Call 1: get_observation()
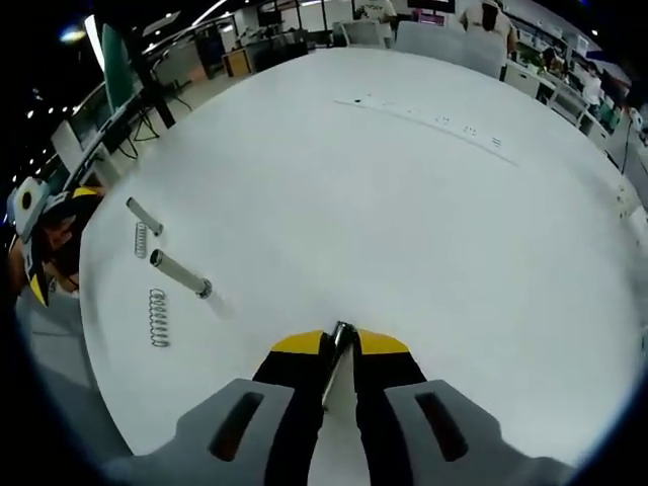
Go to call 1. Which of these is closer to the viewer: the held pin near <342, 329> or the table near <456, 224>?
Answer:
The held pin, it seems.
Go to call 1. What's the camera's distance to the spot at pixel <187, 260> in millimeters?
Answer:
About 167 mm.
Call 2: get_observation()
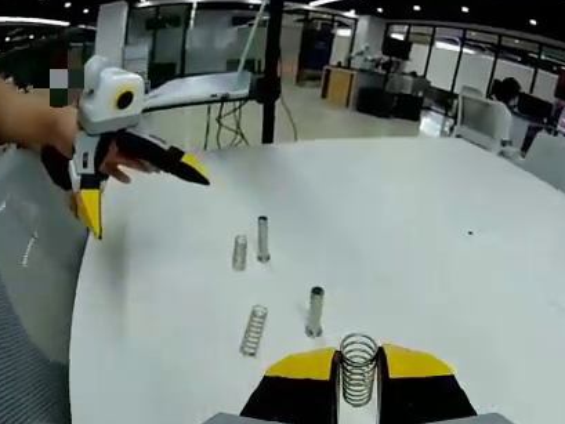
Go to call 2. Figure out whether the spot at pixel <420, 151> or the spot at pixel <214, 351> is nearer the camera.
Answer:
The spot at pixel <214, 351>, it seems.
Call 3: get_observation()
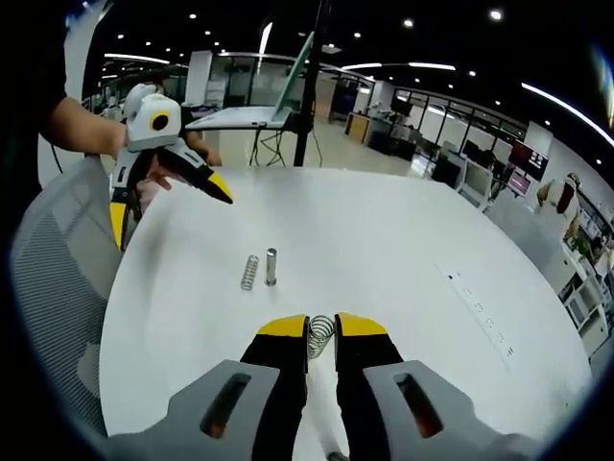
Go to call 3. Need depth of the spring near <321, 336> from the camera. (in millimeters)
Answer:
The depth is 114 mm.
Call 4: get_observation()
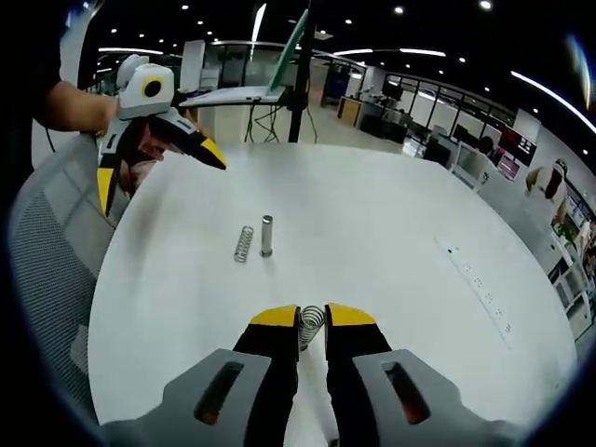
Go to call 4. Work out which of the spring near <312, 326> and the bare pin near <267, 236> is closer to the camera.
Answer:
The closer one is the spring.
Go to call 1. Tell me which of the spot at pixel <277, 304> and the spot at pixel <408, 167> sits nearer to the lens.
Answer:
The spot at pixel <277, 304>.
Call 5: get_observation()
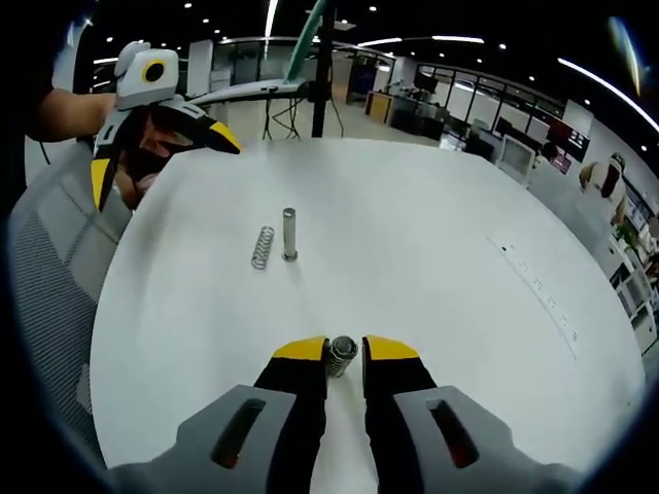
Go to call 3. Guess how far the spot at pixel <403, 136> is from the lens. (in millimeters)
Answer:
It's about 4656 mm away.
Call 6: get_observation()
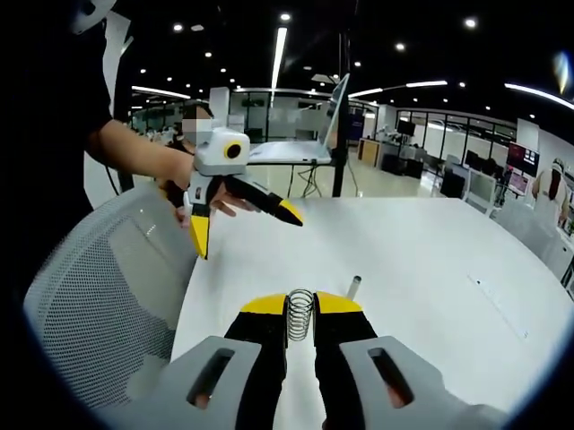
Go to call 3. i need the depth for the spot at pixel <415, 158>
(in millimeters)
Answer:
It's 4957 mm away.
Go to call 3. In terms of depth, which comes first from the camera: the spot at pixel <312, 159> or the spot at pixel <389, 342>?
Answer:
The spot at pixel <389, 342> is closer.
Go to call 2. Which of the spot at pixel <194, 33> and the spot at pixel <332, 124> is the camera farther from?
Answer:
The spot at pixel <194, 33>, I'd say.
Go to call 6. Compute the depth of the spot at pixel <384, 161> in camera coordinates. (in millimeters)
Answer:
Estimated at 4637 mm.
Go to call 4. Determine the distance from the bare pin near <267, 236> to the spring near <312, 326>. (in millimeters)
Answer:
~130 mm
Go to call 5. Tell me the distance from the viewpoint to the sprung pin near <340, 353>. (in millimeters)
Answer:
Close to 112 mm.
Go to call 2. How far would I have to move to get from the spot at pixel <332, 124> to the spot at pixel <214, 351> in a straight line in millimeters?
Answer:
About 4152 mm apart.
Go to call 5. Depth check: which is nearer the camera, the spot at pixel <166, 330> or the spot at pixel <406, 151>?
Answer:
Looks like the spot at pixel <166, 330>.
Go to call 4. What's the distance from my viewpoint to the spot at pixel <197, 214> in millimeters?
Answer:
That's 275 mm.
